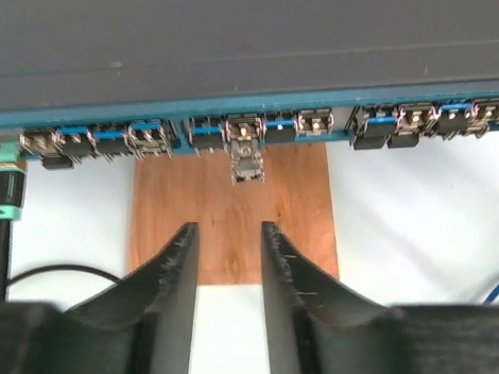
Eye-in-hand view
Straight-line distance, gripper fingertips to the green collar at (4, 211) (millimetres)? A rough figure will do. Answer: 95 millimeters
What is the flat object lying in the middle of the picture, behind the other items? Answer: It is a flat, reddish-brown board that appears to be made of wood.
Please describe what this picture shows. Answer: Two dark gripper fingers point toward a long, dark device with a row of metal and black ports, one of which has a metallic piece protruding over a brown board on a white surface.
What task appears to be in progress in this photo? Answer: Inserting or removing a connector module
